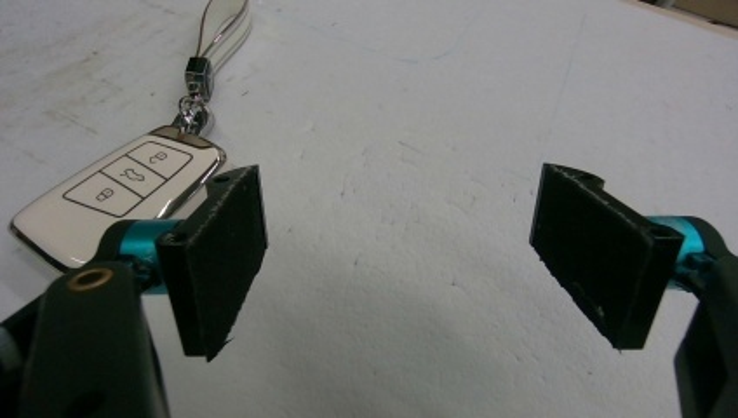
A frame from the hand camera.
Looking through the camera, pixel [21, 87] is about 17.9 cm away.
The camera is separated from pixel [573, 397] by 12.1 cm.
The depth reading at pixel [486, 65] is 23.2 cm.
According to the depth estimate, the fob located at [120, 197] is 12.7 cm from the camera.
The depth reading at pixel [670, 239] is 6.8 cm.
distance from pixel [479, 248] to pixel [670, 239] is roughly 8.5 cm
